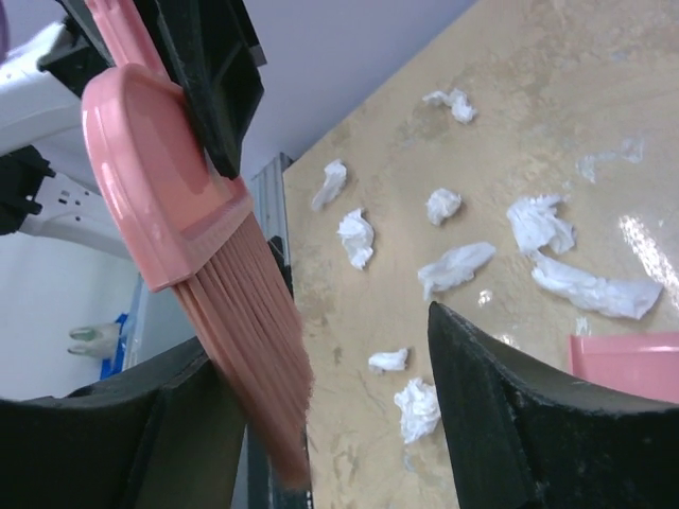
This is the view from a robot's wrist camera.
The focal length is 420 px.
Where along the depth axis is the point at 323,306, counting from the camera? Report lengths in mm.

588 mm

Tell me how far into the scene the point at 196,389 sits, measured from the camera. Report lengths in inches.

3 in

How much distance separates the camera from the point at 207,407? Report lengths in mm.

92 mm

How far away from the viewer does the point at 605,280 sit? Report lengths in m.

0.35 m

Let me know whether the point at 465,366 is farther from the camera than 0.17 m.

no

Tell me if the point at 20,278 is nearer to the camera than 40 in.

no

